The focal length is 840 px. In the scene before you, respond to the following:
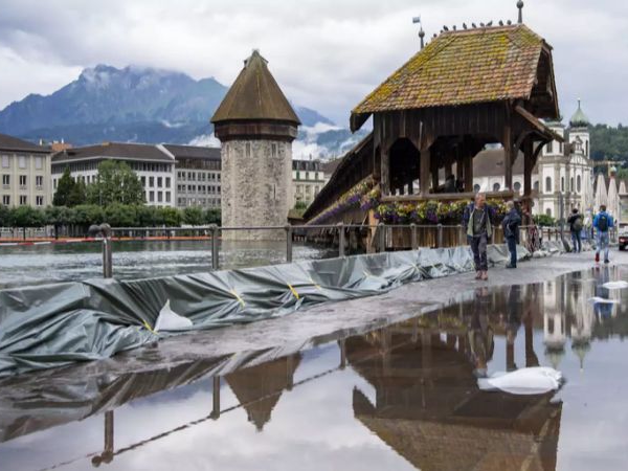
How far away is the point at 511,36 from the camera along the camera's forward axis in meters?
25.5

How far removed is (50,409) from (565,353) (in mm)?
4165

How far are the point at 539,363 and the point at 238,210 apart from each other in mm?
72987

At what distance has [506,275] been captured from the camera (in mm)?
17370

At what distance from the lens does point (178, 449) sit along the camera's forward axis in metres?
4.46

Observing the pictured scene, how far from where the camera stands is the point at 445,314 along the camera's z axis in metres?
10.3

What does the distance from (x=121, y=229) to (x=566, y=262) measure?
53.2 ft

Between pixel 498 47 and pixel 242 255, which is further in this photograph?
pixel 242 255

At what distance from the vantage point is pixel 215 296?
10.1m

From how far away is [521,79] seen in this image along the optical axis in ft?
76.9

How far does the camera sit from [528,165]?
27.7 m

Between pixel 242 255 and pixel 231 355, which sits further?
pixel 242 255

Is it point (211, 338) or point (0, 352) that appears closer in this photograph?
point (0, 352)

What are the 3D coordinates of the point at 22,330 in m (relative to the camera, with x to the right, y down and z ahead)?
(-2.45, 0.80, 7.26)

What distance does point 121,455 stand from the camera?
437 centimetres

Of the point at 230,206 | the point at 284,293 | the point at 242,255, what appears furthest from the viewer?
the point at 230,206

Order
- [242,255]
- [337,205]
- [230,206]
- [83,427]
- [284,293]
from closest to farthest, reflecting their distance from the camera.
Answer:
1. [83,427]
2. [284,293]
3. [337,205]
4. [242,255]
5. [230,206]

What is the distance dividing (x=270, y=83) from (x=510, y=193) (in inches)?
2196

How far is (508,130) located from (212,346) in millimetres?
17606

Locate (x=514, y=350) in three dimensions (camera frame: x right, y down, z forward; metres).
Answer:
(1.79, 1.02, 7.37)

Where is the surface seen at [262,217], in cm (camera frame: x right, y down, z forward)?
(-479, -170, 7840)

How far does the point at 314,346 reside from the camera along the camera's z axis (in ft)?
26.1

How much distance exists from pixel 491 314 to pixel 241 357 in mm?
3968
